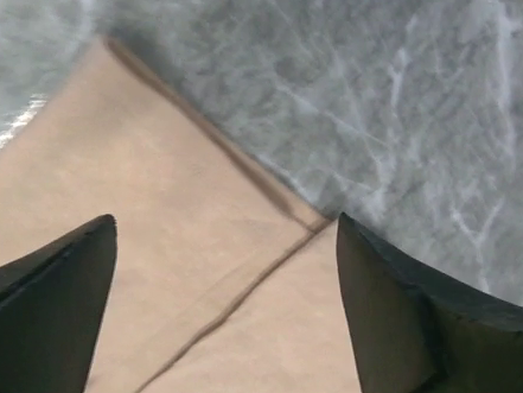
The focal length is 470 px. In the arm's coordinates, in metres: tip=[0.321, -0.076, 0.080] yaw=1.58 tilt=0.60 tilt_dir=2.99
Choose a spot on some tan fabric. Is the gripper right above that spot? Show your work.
Tan fabric: at (267, 384)
Going straight down, the gripper lands at: (214, 168)
Error right in the picture ≈ 0.027 m
Error up in the picture ≈ -0.126 m
Picture right, in the arm's axes = (cos(yaw), sin(yaw)) = (cos(1.58), sin(1.58)) = (-0.009, 1.000)
Picture up, in the arm's axes = (-sin(yaw), cos(yaw)) = (-1.000, -0.009)
Move = error right × picture right + error up × picture up = 0.027 × (-0.009, 1.000) + (-0.126) × (-1.000, -0.009) = (0.126, 0.028) m
New position = tip + move = (0.321, -0.076) + (0.126, 0.028) = (0.447, -0.048) m
Length of the move = √(0.126² + 0.028²) = 0.129 m
Lined up (within 0.02 m)? 0.129 ≥ 0.02, so no
